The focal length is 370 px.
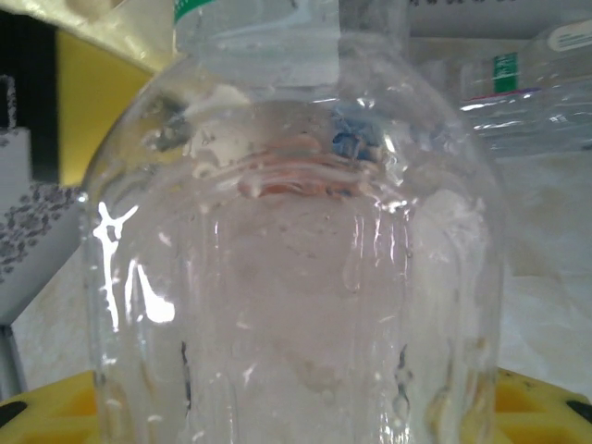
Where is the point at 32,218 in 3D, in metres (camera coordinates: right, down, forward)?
(-0.459, -0.012, 0.627)

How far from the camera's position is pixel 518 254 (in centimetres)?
29.2

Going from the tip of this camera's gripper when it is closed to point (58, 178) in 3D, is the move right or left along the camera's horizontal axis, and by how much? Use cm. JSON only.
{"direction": "left", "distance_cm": 9.6}

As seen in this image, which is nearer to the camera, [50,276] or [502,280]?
[502,280]

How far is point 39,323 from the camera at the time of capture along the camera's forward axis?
1.877 ft

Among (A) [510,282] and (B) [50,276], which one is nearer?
(A) [510,282]

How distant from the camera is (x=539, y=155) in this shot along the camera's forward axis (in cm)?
32.5

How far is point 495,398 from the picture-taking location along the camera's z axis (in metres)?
0.065

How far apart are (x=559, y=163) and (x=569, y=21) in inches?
6.95

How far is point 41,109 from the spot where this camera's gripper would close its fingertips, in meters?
0.136

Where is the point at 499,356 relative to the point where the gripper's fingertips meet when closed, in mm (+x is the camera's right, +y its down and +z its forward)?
(148, 60, 169)

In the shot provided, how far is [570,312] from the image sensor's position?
0.841ft

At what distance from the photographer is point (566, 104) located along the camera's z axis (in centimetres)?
29.2

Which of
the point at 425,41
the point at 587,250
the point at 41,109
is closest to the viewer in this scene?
the point at 41,109

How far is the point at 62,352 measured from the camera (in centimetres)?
50.4

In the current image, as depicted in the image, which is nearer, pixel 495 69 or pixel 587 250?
pixel 587 250

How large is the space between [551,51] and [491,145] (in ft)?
0.288

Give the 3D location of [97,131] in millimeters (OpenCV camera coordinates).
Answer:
(-76, -36, 138)

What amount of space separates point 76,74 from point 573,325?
0.325 m

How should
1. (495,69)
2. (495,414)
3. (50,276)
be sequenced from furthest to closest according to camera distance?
(50,276) → (495,69) → (495,414)

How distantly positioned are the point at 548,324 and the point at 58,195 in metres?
0.727

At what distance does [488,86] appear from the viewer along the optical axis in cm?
34.0

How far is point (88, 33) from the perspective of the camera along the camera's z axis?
0.339 metres

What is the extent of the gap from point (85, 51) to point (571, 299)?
325 millimetres

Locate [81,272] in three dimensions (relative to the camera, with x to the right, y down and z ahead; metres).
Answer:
(-0.350, 0.076, 0.590)

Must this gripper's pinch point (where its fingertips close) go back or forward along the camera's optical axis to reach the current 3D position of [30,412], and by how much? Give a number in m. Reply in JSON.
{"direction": "back", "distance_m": 0.033}

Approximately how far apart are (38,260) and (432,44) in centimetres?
73.5
